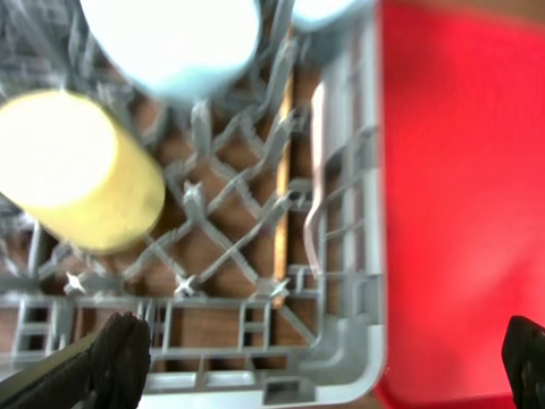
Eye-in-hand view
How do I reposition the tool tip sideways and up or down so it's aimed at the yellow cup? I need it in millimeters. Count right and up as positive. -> [-120, 12]
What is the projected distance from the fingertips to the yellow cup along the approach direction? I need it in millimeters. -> 90
